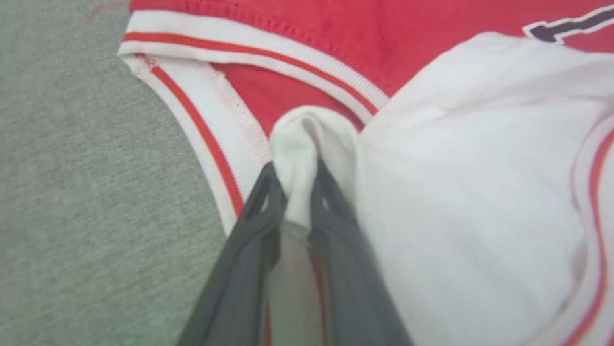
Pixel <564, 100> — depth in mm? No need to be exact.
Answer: Around 107 mm
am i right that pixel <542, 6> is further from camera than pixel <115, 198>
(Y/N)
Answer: Y
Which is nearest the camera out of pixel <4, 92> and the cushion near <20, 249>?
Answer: The cushion near <20, 249>
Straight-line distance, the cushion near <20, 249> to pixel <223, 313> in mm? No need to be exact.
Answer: Around 89 mm
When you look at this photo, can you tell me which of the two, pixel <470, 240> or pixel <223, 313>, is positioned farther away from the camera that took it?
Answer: Pixel <470, 240>
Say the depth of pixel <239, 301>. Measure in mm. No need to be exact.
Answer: Around 64 mm
